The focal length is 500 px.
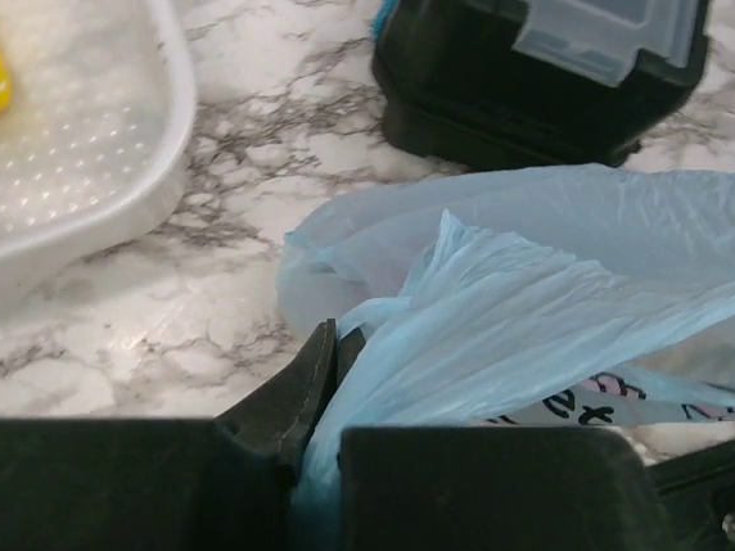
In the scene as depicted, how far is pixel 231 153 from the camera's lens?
463 mm

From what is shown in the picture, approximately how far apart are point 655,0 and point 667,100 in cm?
6.2

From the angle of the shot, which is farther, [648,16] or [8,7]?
[8,7]

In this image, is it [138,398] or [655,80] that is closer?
[655,80]

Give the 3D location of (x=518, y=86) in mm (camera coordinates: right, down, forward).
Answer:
(102, -128, 340)

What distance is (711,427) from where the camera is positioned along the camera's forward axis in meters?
0.504

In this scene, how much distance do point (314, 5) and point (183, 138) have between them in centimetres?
27.4

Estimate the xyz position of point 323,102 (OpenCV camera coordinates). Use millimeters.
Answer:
(-43, -168, 486)

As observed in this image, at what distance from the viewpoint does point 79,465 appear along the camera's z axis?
32 mm

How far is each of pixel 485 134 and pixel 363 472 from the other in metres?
0.385

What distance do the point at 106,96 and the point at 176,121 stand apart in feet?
0.631

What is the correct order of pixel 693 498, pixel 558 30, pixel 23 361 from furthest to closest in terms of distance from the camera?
pixel 693 498 > pixel 23 361 > pixel 558 30

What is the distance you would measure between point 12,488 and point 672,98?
1.241 ft

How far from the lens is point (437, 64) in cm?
33.9

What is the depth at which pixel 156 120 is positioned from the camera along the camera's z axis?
0.452 m

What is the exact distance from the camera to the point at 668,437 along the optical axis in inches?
19.44

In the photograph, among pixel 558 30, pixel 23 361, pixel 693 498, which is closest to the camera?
pixel 558 30

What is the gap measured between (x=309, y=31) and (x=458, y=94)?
0.696 feet

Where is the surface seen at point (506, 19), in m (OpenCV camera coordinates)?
(0.082, -0.150, 0.293)

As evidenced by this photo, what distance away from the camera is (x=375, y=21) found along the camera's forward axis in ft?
1.397

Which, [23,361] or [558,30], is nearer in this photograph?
[558,30]

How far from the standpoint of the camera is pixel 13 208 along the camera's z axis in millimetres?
422

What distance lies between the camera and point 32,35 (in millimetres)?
444
